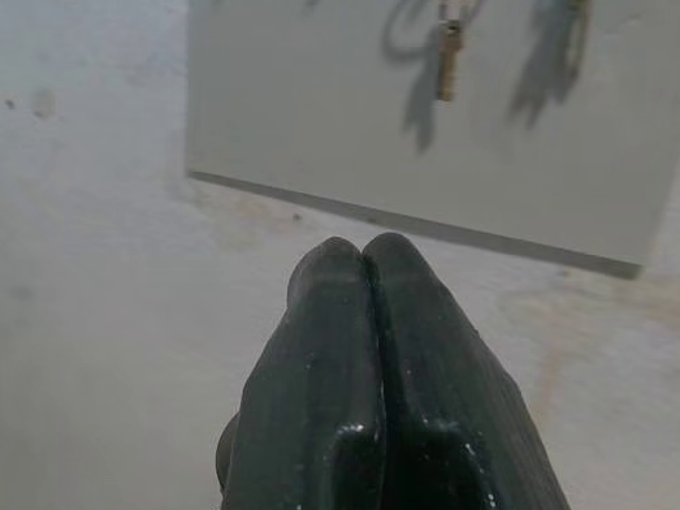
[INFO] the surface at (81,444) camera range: 546 mm
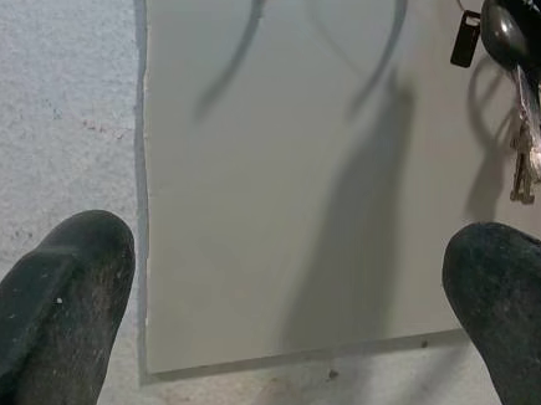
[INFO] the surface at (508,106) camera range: 232 mm
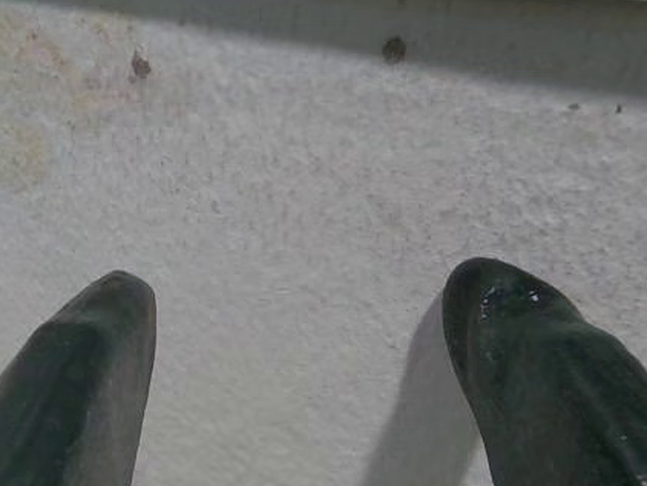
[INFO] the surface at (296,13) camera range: 105 mm
